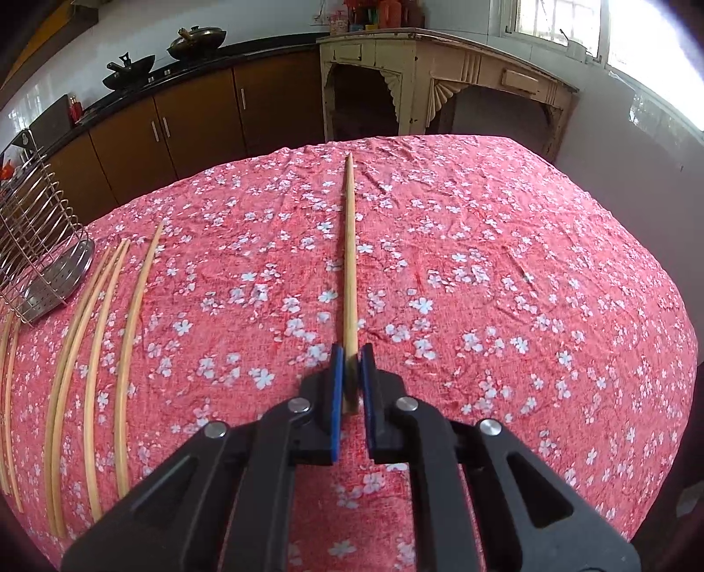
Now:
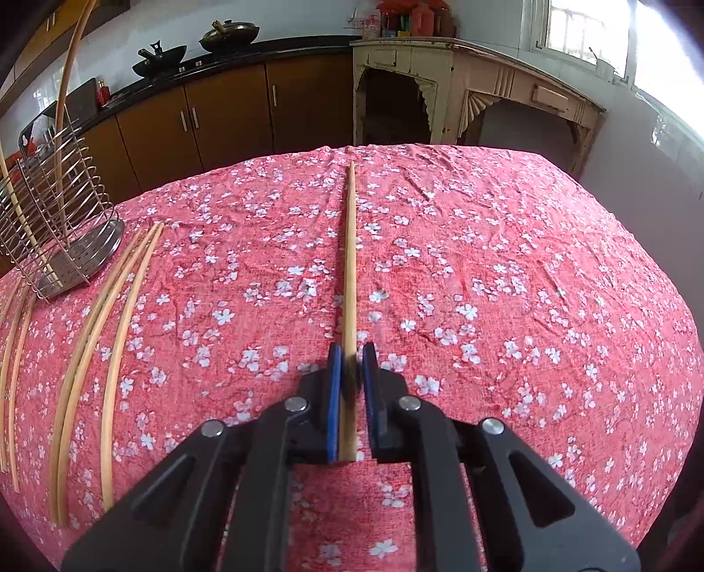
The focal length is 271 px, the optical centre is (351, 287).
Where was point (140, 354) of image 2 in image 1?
[112, 369]
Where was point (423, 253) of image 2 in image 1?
[376, 248]
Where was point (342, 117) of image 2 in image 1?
[313, 114]
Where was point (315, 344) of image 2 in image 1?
[265, 349]
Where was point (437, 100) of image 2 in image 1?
[403, 91]
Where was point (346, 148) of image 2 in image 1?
[304, 148]
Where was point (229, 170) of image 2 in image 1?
[191, 180]
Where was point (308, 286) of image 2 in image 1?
[260, 292]
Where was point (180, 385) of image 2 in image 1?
[147, 395]
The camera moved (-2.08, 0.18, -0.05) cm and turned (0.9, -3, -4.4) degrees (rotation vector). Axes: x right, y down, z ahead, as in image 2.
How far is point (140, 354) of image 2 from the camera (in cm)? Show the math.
Same point in image 1: (112, 369)
Lens distortion: too large to triangulate
Depth by eye: about 11.8 cm
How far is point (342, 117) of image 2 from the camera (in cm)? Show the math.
Same point in image 1: (313, 114)
Lens distortion: too large to triangulate
Depth by eye: about 112.1 cm
